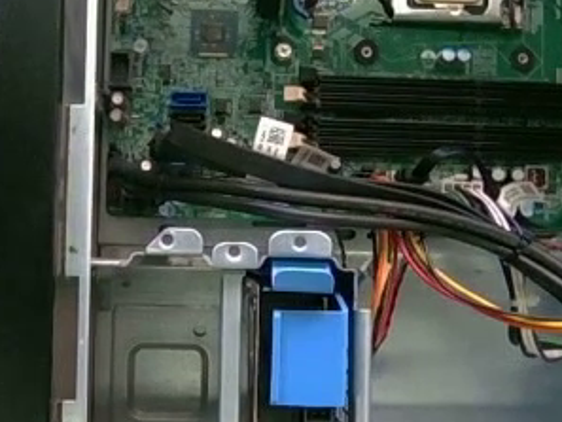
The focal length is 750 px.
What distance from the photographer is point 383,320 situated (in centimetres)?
30.1

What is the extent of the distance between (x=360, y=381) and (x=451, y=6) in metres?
0.212

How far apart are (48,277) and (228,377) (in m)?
0.057

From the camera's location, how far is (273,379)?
20.3 centimetres

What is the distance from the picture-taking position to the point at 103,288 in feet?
1.167

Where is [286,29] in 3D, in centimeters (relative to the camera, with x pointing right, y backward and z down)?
(0.3, -35.8, -8.6)

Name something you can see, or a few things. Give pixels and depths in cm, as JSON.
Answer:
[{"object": "disk", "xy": [309, 345], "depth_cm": 20.5}]

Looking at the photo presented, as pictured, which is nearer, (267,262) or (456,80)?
(267,262)

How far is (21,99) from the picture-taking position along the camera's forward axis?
0.187 meters

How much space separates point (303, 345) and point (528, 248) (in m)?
0.128

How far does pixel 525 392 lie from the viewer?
37.1 cm

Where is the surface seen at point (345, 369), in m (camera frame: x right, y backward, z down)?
(0.018, -0.206, 0.044)

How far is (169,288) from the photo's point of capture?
0.357 meters

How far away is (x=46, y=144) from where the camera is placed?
0.614ft

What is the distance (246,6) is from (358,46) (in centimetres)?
5.6

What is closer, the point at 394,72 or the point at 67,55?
the point at 67,55

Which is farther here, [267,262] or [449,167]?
[449,167]

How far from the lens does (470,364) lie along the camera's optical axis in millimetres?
370
